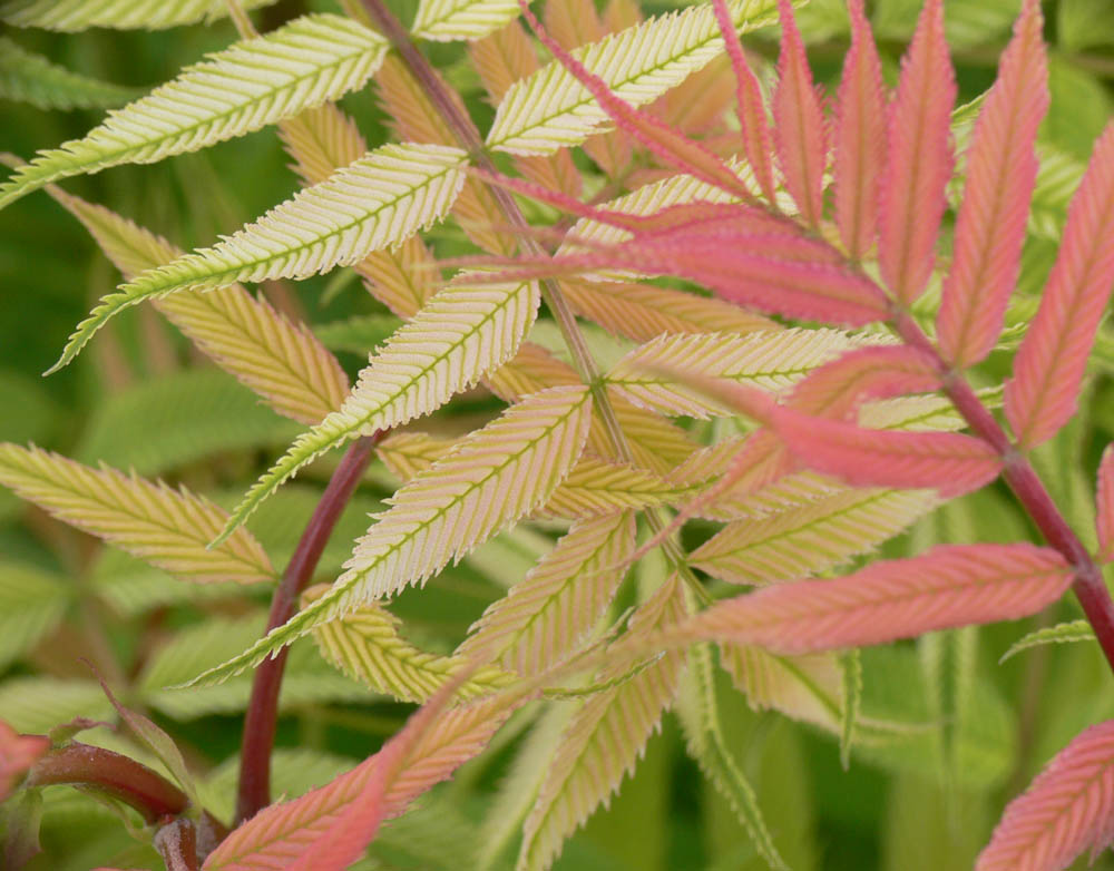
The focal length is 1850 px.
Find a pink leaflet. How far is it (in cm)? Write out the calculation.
Pixel: (893, 600)
Opposite edges: (686, 634), (1071, 570)
Span in the image = √((1071 - 686)² + (634 - 570)²) = 390 px
Actual span ≈ 5.2 cm
Distance = focal length × actual span / span in the image = 1850 × 5.2 / 390 = 24.7 cm
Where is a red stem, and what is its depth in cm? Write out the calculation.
Pixel: (281, 614)
Opposite edges: (237, 824), (364, 437)
Span in the image = √((364 - 237)² + (824 - 437)²) = 407 px
Actual span ≈ 7.2 cm
Distance = focal length × actual span / span in the image = 1850 × 7.2 / 407 = 32.7 cm
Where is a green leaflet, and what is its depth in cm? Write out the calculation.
Pixel: (306, 231)
Opposite edges: (49, 371), (463, 160)
Span in the image = √((463 - 49)² + (371 - 160)²) = 465 px
Actual span ≈ 7.6 cm
Distance = focal length × actual span / span in the image = 1850 × 7.6 / 465 = 30.2 cm
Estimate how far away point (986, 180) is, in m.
0.258
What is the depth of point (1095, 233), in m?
0.259
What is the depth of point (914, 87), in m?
0.259
